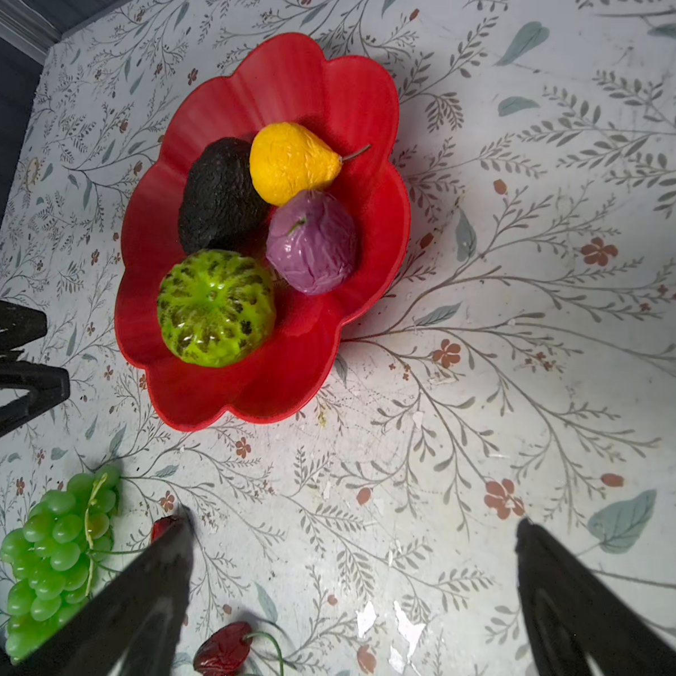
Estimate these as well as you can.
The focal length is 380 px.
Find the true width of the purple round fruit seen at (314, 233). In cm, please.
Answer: The real width of the purple round fruit seen at (314, 233) is roughly 5.2 cm.
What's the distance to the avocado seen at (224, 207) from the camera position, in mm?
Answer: Seen from the camera, the avocado seen at (224, 207) lies at a depth of 265 mm.
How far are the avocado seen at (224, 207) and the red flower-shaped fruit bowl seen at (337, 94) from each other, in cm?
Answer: Measured point to point, the avocado seen at (224, 207) and the red flower-shaped fruit bowl seen at (337, 94) are 10.3 cm apart.
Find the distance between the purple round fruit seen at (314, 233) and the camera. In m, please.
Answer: The z-distance from the camera to the purple round fruit seen at (314, 233) is 0.204 m.
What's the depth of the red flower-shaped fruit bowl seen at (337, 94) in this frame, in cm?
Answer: The red flower-shaped fruit bowl seen at (337, 94) sits 24.5 cm from the camera.
